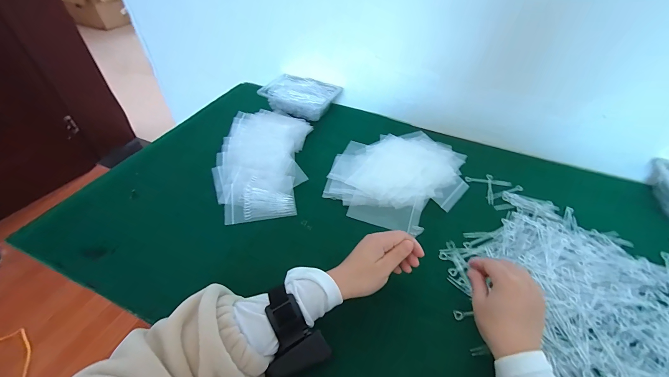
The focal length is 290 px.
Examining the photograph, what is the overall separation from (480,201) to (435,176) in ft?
0.309

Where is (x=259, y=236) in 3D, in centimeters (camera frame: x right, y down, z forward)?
(-12.9, 8.4, 50.6)

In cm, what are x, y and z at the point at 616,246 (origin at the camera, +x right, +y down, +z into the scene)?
(45.3, 9.4, 46.8)

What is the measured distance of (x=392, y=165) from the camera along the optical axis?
0.569m

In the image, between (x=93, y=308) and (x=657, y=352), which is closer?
(x=657, y=352)

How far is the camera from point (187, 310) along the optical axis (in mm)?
316

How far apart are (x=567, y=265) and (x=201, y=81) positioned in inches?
45.74

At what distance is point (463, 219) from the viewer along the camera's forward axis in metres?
0.510

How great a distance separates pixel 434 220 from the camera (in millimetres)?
507

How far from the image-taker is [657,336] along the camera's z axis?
37.3 centimetres

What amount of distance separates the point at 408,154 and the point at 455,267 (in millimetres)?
244

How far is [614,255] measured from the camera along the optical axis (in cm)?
45.3

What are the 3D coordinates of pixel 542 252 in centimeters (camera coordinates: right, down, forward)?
(31.9, 9.8, 44.7)

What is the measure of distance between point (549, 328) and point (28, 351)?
154.7cm

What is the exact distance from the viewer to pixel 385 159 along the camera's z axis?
0.583 metres

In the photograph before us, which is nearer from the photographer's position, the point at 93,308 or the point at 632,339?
the point at 632,339

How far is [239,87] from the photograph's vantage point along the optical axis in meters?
0.821

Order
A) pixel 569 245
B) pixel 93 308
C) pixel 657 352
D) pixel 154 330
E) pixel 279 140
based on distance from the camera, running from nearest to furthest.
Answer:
1. pixel 154 330
2. pixel 657 352
3. pixel 569 245
4. pixel 279 140
5. pixel 93 308

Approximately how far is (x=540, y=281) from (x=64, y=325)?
4.859ft

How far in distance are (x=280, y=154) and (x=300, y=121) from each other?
4.60 inches

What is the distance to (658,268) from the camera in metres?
0.445

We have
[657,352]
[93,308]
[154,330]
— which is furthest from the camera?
[93,308]

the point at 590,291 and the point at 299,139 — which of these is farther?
the point at 299,139
